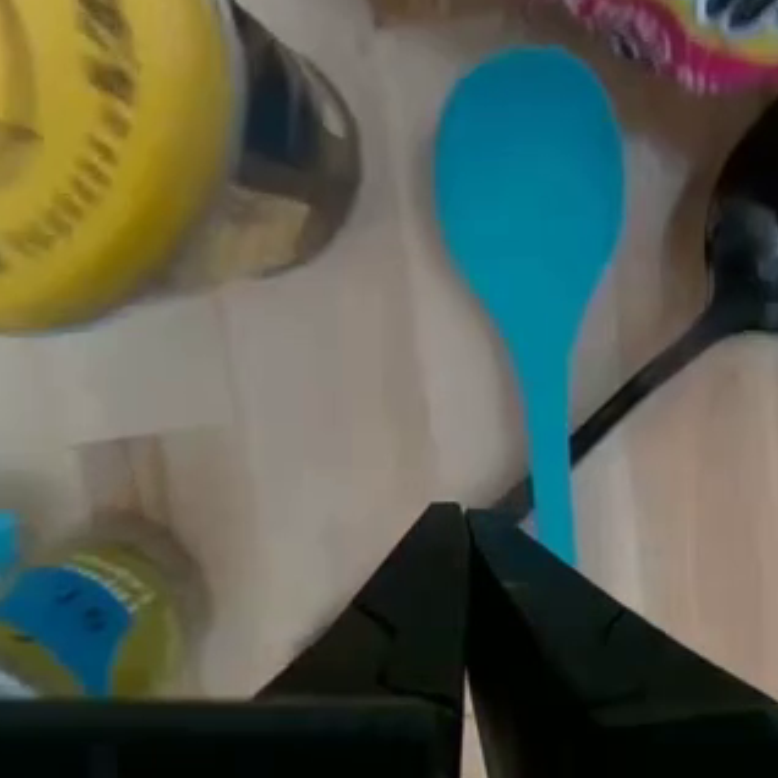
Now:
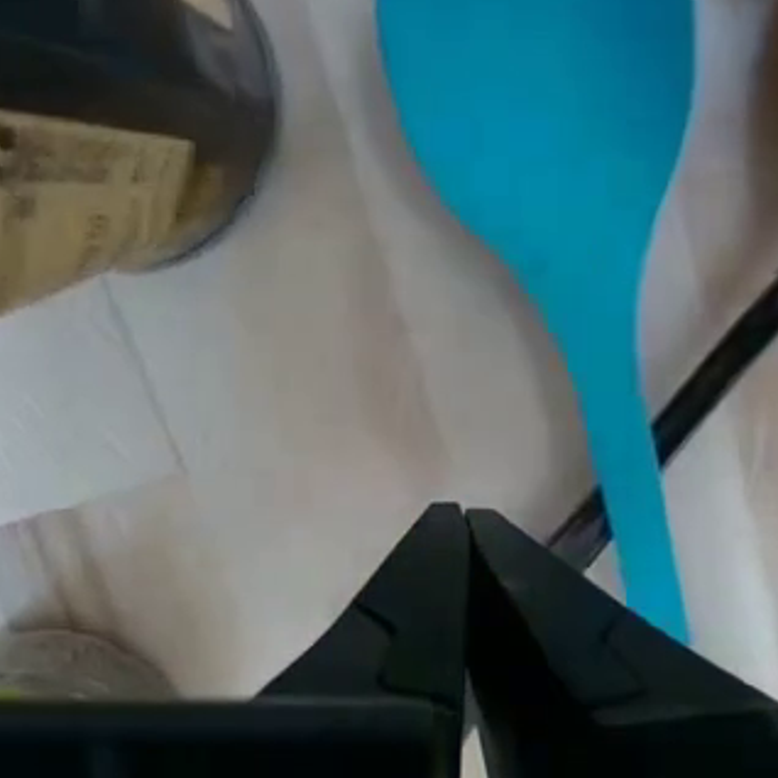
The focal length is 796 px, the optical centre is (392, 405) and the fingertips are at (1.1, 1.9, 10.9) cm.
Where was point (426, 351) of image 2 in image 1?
[431, 368]
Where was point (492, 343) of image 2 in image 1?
[475, 369]
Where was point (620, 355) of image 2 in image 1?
[556, 388]
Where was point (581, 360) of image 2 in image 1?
[527, 384]
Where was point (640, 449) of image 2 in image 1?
[560, 453]
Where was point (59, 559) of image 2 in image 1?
[139, 468]
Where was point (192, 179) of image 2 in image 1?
[306, 227]
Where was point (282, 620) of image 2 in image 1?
[293, 536]
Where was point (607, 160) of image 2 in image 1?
[561, 262]
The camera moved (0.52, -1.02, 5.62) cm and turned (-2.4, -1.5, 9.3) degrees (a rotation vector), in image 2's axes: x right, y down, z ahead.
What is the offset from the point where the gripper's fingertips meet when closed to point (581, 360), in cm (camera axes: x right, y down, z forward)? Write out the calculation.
Same point in image 1: (527, 384)
Lens distortion: small
Corrected for the turn = (527, 384) rotated by (2.4, 1.5, -9.3) degrees = (541, 327)
Shift in x = 541 − 581 = -40 px
Pixels from centre = 541 − 392 = 149 px
Depth = (focal length × move right − pixels from centre × move ahead) ÷ shift = (796 × 0.52 − 149 × 5.62) ÷ (-40) = (413.92 − 837.38) ÷ (-40) = -423.46 ÷ (-40) = 10.6 cm
Right of the camera = (x − centre x) × depth ÷ focal length = (581 − 392) × 10.6 ÷ 796 = 2.5 cm
Down from the camera = (y − centre y) × depth ÷ focal length = (360 − 405) × 10.6 ÷ 796 = -0.6 cm
Offset = (right, down, depth) − fingertips = (2.5, -0.6, 10.6) − (1.1, 1.9, 10.9) = (1.4, -2.5, -0.3) cm
Would closing now pinch that exact spot? no
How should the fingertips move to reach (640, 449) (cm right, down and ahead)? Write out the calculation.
Same point in image 1: (560, 453)
Lens distortion: small
Corrected for the turn = (560, 453) rotated by (2.4, 1.5, -9.3) degrees = (585, 390)
Shift in y = 390 − 449 = -59 px
Pixels from centre = 390 − 405 = -15 px
Depth = (focal length × move down − pixels from centre × move ahead) ÷ shift = (796 × (-1.02) − (-15) × 5.62) ÷ (-59) = (-811.92 − (-84.3)) ÷ (-59) = -727.62 ÷ (-59) = 12.3 cm
Right of the camera = (x − centre x) × depth ÷ focal length = (640 − 392) × 12.3 ÷ 796 = 3.8 cm
Down from the camera = (y − centre y) × depth ÷ focal length = (449 − 405) × 12.3 ÷ 796 = 0.7 cm
Offset = (right, down, depth) − fingertips = (3.8, 0.7, 12.3) − (1.1, 1.9, 10.9) = (2.7, -1.2, 1.4) cm
Would closing now pinch that exact spot? no
